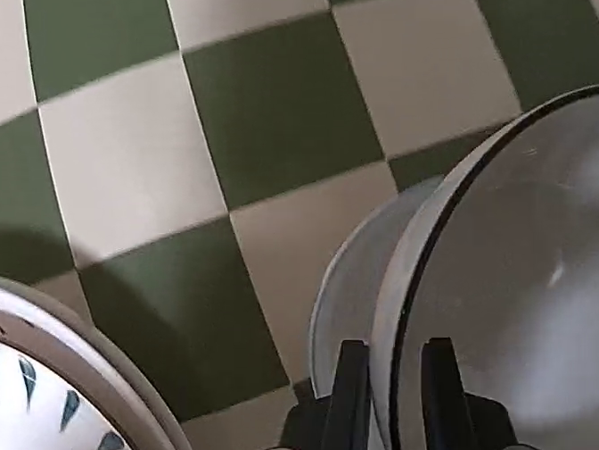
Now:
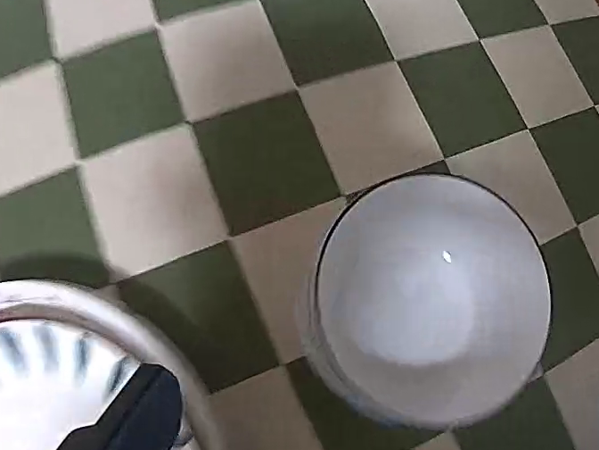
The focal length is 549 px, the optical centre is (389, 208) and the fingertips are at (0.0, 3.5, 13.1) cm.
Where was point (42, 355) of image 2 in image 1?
out of view
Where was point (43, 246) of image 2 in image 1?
out of view
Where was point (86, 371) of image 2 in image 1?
[33, 395]
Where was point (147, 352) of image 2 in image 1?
[95, 372]
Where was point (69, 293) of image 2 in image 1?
[8, 293]
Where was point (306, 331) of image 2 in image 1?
[322, 343]
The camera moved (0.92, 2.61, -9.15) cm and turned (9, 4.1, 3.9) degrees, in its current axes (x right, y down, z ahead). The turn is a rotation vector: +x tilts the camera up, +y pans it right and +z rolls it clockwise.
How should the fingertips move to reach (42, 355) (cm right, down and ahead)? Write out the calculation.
Same point in image 1: out of view, so can't triangulate
Depth ≈ 24.2 cm
Right of the camera ≈ -18.5 cm
Down from the camera ≈ 7.8 cm
Offset = (right, down, depth) − fingertips = (-18.5, 7.8, 24.2) − (0.0, 3.5, 13.1) = (-18.5, 4.3, 11.1) cm
Would the fingertips close on that exact spot? no
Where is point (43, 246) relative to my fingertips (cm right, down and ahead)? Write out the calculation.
Same point in image 1: out of view, so can't triangulate
Depth ≈ 28.2 cm
Right of the camera ≈ -20.8 cm
Down from the camera ≈ 2.3 cm
Offset = (right, down, depth) − fingertips = (-20.8, 2.3, 28.2) − (0.0, 3.5, 13.1) = (-20.8, -1.2, 15.1) cm
Would the fingertips close on that exact spot? no
